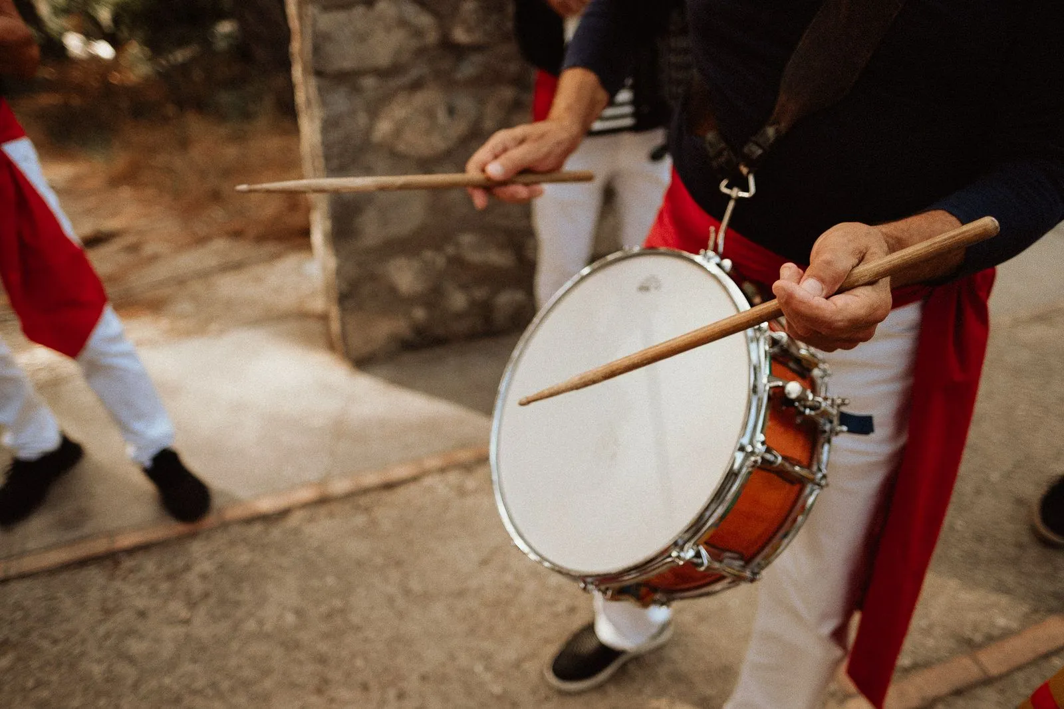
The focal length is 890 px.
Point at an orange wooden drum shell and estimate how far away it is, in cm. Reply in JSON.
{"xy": [751, 501], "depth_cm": 93.5}
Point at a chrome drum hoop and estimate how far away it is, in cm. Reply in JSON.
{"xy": [737, 458], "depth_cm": 87.2}
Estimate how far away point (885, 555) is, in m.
1.07
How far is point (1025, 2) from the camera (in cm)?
78.4
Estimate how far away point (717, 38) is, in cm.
94.1
